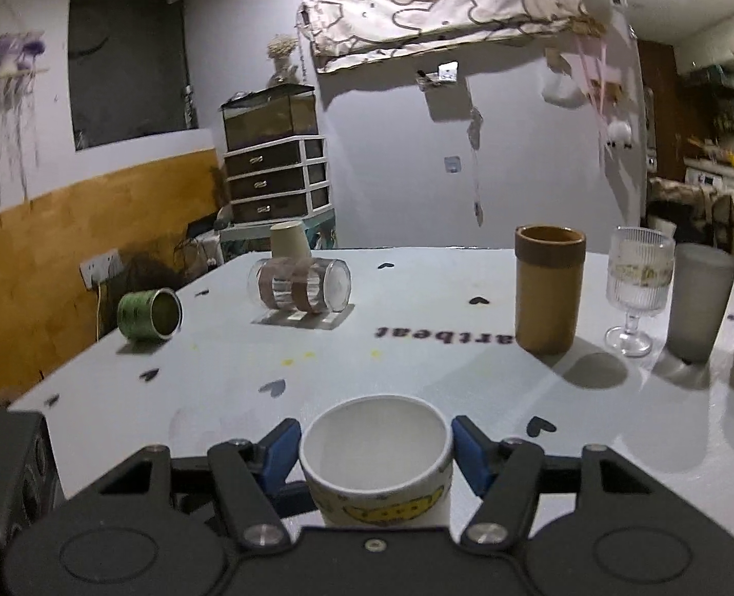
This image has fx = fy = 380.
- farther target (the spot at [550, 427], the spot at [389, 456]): The spot at [550, 427]
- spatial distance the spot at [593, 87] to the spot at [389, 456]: 127.5 cm
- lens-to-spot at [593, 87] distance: 91.2 cm
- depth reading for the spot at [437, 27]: 99.7 cm
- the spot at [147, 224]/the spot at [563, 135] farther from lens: The spot at [147, 224]
